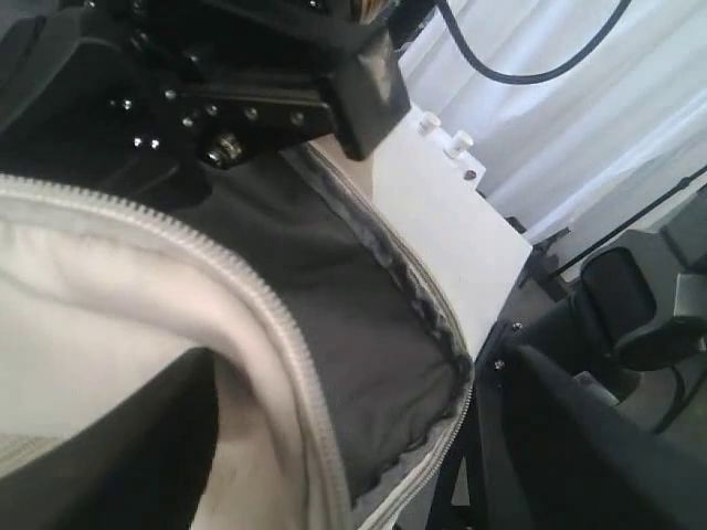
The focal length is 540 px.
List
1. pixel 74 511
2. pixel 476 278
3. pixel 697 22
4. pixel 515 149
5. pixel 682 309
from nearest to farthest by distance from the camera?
pixel 74 511 → pixel 682 309 → pixel 476 278 → pixel 697 22 → pixel 515 149

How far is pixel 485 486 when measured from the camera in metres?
0.40

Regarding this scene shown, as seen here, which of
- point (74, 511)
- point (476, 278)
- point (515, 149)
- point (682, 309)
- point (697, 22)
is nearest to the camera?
point (74, 511)

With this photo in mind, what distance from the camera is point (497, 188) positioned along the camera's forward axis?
2400 mm

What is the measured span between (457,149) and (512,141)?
25.4 cm

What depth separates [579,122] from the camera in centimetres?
212.0

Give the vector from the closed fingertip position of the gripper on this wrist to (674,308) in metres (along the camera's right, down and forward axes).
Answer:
(0.226, 0.016, 0.269)

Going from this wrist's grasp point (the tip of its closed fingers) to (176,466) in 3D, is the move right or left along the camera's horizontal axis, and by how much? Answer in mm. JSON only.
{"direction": "left", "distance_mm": 32}

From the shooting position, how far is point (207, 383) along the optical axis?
0.11 metres

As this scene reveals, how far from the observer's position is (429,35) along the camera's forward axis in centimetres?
209.6

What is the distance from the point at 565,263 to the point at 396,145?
201.6 cm

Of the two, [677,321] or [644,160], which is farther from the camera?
[644,160]

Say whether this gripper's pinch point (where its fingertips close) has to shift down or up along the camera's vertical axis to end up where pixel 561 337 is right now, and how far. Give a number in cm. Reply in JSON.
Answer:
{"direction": "down", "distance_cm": 5.5}

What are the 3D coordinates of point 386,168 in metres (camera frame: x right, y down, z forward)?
(0.041, -0.089, 0.667)

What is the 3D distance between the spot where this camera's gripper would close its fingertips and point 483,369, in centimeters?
42.1

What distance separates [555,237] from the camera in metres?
2.46

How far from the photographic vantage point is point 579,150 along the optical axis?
7.184ft

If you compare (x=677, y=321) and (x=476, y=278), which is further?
(x=476, y=278)

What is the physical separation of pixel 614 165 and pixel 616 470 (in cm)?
236.0

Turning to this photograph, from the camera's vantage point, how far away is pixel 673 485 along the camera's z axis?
67mm

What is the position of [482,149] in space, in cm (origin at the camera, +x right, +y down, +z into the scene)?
(55.0, -38.6, 230.6)

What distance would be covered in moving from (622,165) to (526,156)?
0.36 m

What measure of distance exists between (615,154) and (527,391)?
7.567 ft

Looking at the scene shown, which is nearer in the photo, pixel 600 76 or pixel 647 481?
pixel 647 481

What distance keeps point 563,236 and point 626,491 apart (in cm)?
253.4

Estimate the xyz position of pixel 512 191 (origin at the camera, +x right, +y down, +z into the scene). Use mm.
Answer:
(699, -216, 2387)

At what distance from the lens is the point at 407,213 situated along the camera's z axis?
2.046ft
